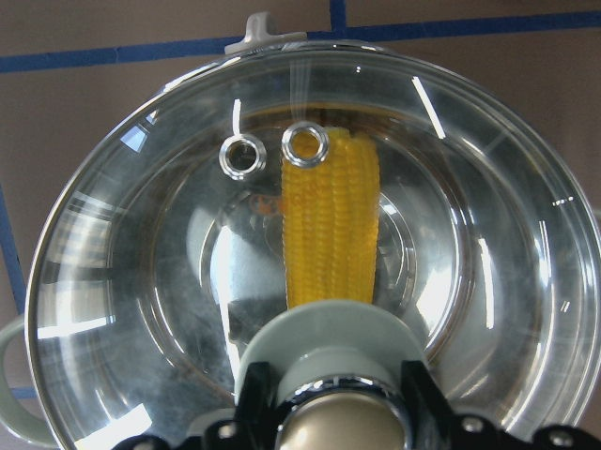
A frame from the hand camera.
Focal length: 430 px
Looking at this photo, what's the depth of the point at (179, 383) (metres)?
0.229
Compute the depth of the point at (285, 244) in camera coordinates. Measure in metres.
0.222
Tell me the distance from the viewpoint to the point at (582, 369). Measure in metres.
0.188
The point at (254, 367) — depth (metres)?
0.150
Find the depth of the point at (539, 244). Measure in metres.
0.186
